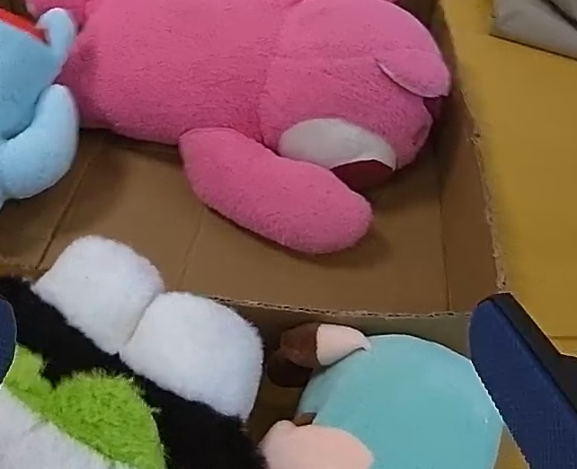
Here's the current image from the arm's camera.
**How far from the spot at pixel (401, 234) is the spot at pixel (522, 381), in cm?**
roughly 28.6cm

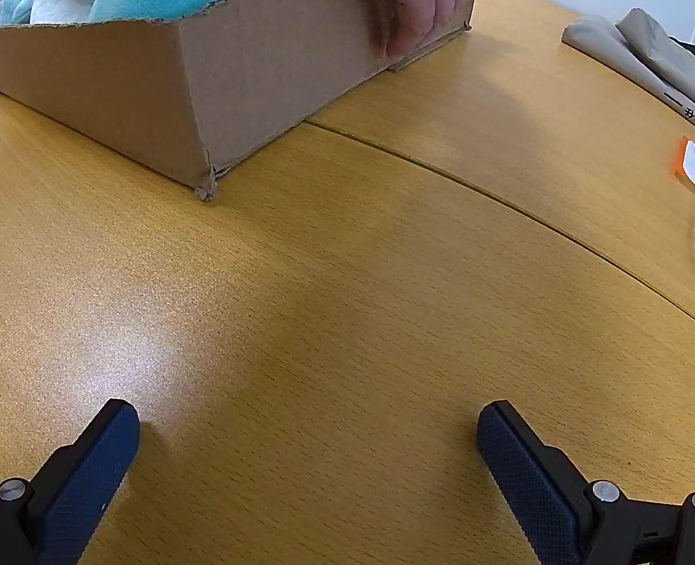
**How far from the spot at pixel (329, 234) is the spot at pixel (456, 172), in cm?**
roughly 7.6cm

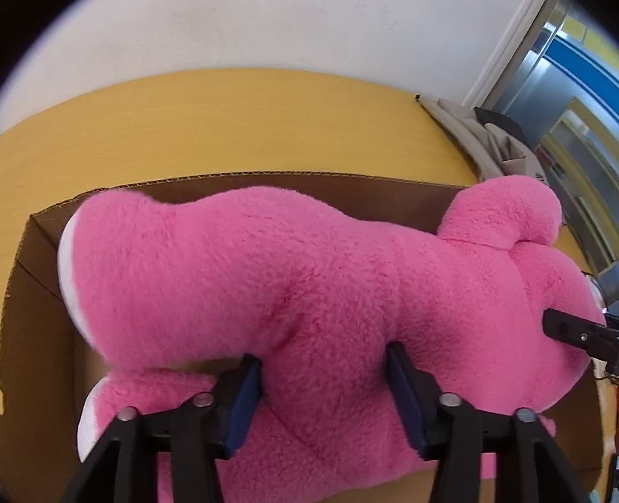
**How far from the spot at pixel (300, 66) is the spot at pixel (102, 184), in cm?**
roughly 50.1cm

